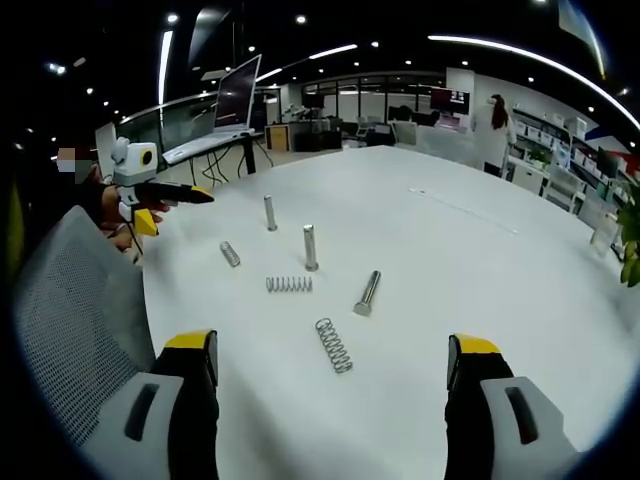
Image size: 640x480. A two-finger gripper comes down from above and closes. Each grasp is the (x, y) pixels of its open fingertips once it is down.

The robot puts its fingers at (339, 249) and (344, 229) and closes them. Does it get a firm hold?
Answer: No

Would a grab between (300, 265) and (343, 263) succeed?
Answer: No

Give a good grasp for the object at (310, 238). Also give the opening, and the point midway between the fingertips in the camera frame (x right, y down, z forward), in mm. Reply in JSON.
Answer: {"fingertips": [[300, 239], [322, 260]], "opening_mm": 50, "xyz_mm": [-21, 6, 248]}

